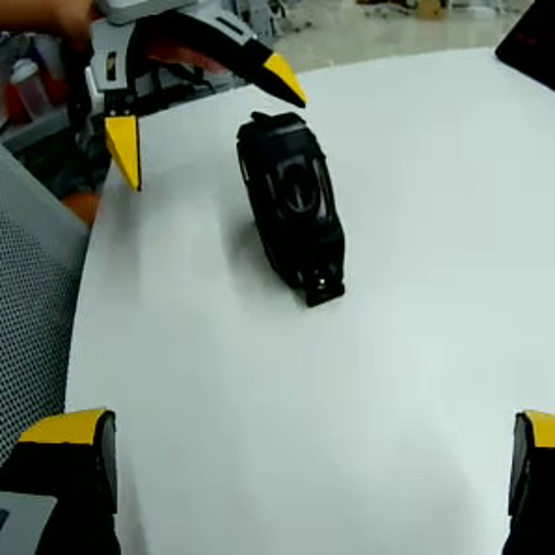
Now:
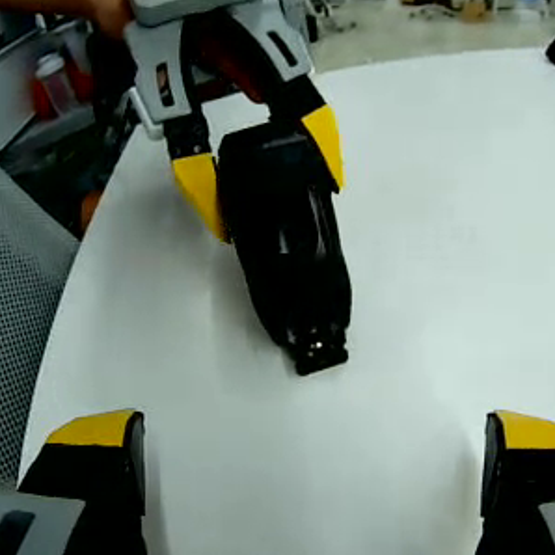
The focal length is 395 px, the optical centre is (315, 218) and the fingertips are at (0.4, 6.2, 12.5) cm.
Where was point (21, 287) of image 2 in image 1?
[41, 272]
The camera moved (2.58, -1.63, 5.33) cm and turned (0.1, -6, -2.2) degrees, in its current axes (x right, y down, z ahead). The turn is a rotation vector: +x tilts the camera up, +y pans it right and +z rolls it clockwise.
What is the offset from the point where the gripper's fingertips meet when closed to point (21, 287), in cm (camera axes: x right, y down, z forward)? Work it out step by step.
Same point in image 1: (41, 272)
Lens distortion: too large to triangulate
Depth ≈ 24.1 cm
Right of the camera ≈ -22.8 cm
Down from the camera ≈ 5.4 cm
From the fingertips = (right, down, depth) - fingertips = (-22.8, 5.4, 24.1) - (0.4, 6.2, 12.5) = (-23.2, -0.8, 11.6) cm
Between the fingers? no
